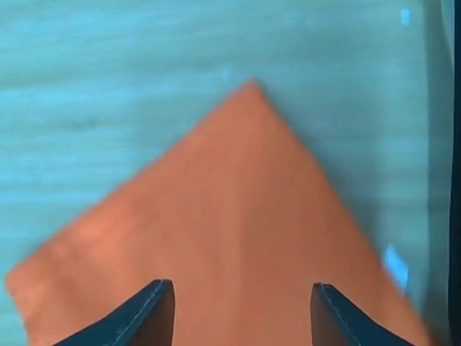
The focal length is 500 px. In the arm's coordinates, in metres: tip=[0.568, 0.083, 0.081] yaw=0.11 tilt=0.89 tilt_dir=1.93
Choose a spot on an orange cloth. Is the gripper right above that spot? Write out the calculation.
Orange cloth: at (236, 216)
Spot straight below the gripper: (283, 275)
Offset right in the picture ≈ -0.019 m
Offset up in the picture ≈ 0.024 m
Picture right, in the arm's axes = (cos(yaw), sin(yaw)) = (cos(0.11), sin(0.11)) = (0.994, 0.110)
Picture up, in the arm's axes = (-sin(yaw), cos(yaw)) = (-0.110, 0.994)
Move = offset right × picture right + offset up × picture up = -0.019 × (0.994, 0.110) + 0.024 × (-0.110, 0.994) = (-0.022, 0.022) m
New position = tip + move = (0.568, 0.083) + (-0.022, 0.022) = (0.546, 0.105) m
Length of the move = √((-0.022)² + 0.022²) = 0.031 m
Lined up (within 0.02 m)? 0.031 ≥ 0.02, so no
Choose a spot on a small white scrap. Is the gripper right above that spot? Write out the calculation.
Small white scrap: at (396, 266)
Spot straight below the gripper: (283, 275)
Offset right in the picture ≈ 0.044 m
Offset up in the picture ≈ 0.005 m
Picture right, in the arm's axes = (cos(yaw), sin(yaw)) = (cos(0.11), sin(0.11)) = (0.994, 0.110)
Picture up, in the arm's axes = (-sin(yaw), cos(yaw)) = (-0.110, 0.994)
Move = offset right × picture right + offset up × picture up = 0.044 × (0.994, 0.110) + 0.005 × (-0.110, 0.994) = (0.043, 0.010) m
New position = tip + move = (0.568, 0.083) + (0.043, 0.010) = (0.611, 0.093) m
Length of the move = √(0.043² + 0.010²) = 0.044 m
Lined up (within 0.02 m)? 0.044 ≥ 0.02, so no
